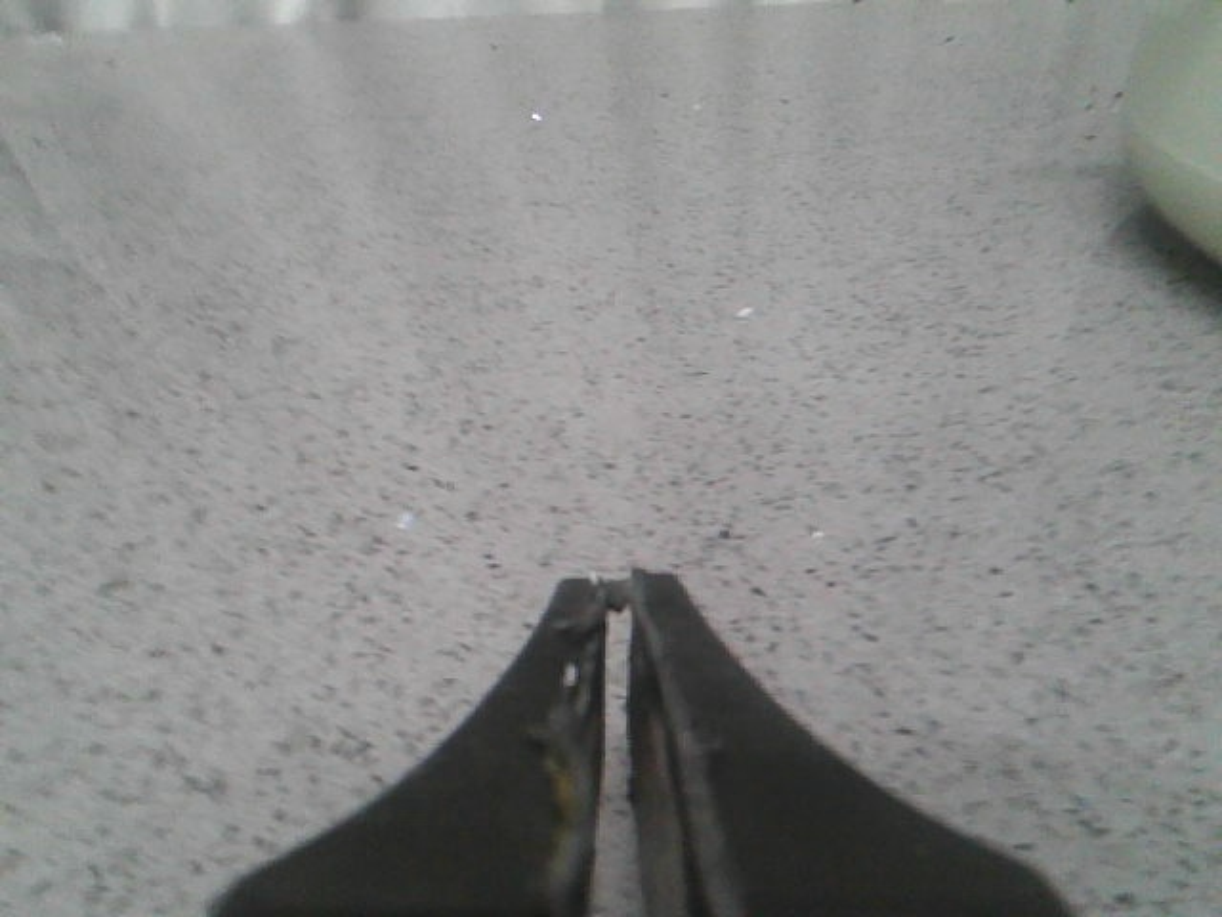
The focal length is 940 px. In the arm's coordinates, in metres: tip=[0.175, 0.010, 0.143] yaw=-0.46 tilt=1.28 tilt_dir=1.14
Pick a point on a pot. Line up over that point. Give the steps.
Pot: pixel (1184, 115)
Going straight down, the gripper lands at: (622, 858)
Offset right in the picture ~ 0.150 m
Offset up in the picture ~ 0.173 m
Picture right, in the arm's axes = (cos(yaw), sin(yaw)) = (cos(-0.46), sin(-0.46)) = (0.896, -0.444)
Picture up, in the arm's axes = (-sin(yaw), cos(yaw)) = (0.444, 0.896)
Move = offset right * picture right + offset up * picture up = 0.150 * (0.896, -0.444) + 0.173 * (0.444, 0.896) = (0.211, 0.088) m
Goal = tip + move = (0.175, 0.010) + (0.211, 0.088) = (0.386, 0.098) m
Length of the move = sqrt(0.211**2 + 0.088**2) = 0.229 m
Lined up before moving (within 0.02 m)? 0.229 >= 0.02, so no
